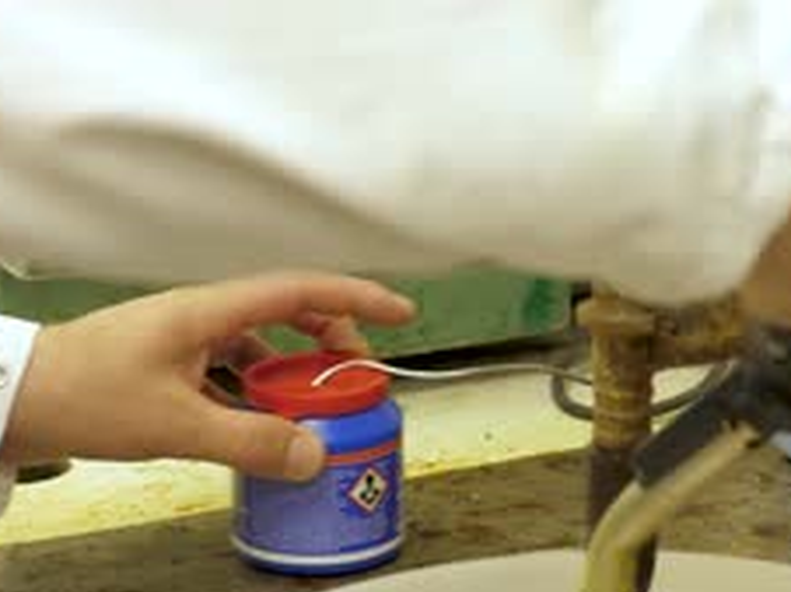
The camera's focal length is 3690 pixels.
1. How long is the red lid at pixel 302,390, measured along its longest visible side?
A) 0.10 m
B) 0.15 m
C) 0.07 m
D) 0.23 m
C) 0.07 m
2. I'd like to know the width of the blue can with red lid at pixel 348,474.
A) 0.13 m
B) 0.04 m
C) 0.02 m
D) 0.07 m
D) 0.07 m
